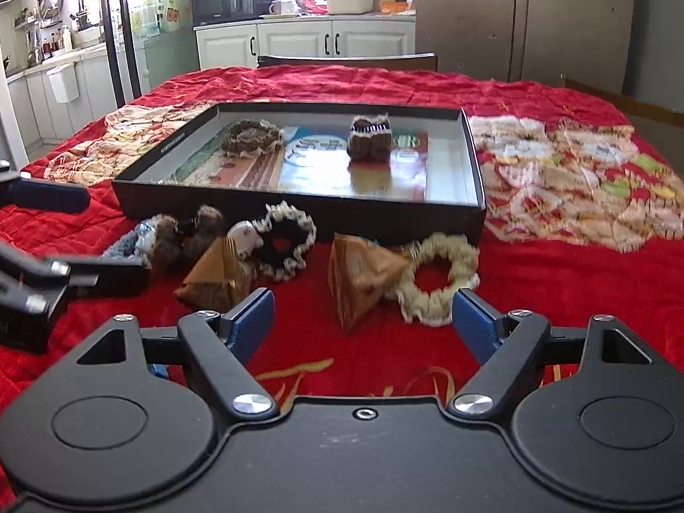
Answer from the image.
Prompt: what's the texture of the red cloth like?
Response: it looks quilted, with a wrinkled, puckered surface.

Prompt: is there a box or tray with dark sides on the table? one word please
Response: yes

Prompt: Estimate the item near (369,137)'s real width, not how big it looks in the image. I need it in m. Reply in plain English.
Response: It's about 0.045 m across.

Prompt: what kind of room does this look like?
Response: it looks like a kitchen or dining area, with a table in front and white cabinets behind.

